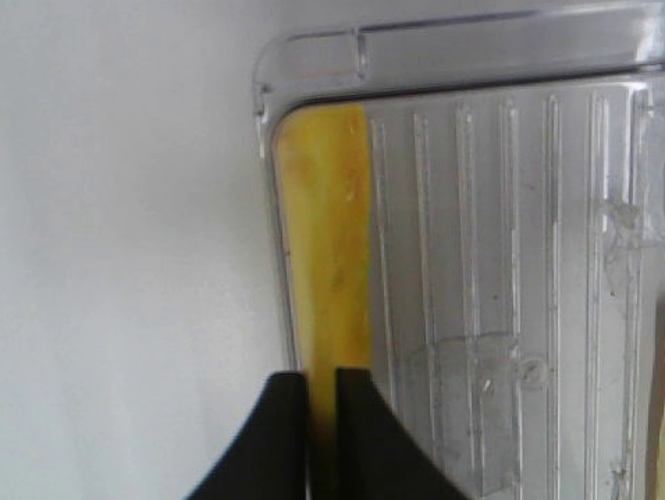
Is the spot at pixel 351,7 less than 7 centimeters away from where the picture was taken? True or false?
False.
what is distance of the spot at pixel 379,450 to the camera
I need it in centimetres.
Roughly 9.0 centimeters.
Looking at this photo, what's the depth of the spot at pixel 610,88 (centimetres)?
Looks like 17.8 centimeters.
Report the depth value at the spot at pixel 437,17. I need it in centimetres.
17.0 centimeters or so.
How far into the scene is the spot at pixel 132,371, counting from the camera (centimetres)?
It's roughly 19.0 centimeters from the lens.
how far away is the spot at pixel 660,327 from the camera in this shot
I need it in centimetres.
19.7 centimeters, roughly.
